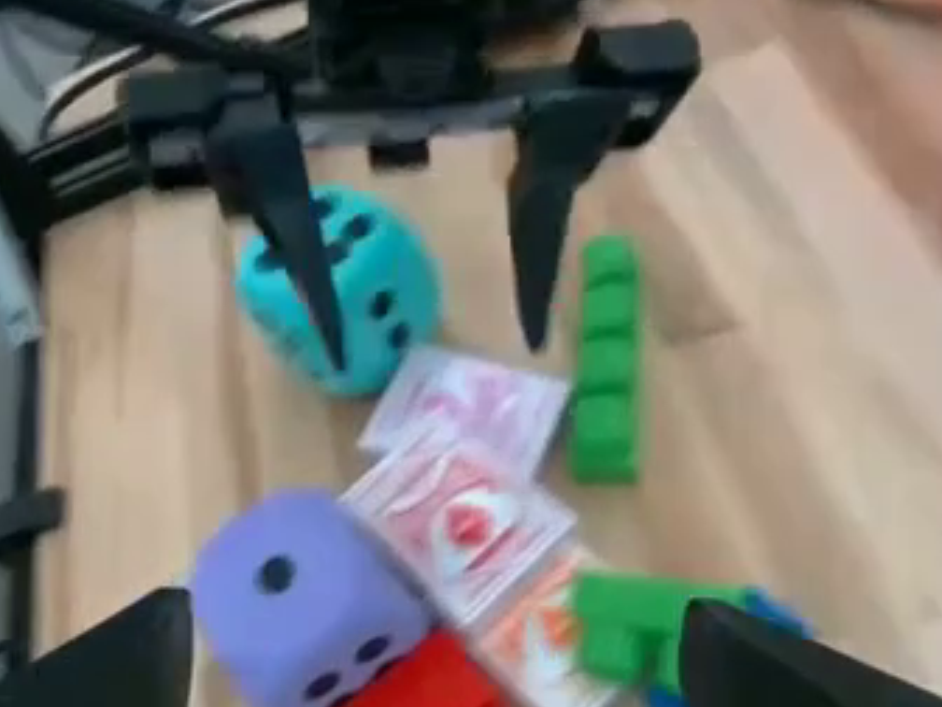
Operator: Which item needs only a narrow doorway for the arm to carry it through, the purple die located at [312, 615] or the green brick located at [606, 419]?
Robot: the green brick
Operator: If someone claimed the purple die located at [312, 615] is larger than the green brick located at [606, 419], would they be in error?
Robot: no
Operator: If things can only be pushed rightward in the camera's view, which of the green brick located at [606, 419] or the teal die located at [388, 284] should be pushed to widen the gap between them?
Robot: the green brick
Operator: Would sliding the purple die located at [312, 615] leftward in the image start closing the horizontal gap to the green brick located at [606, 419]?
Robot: no
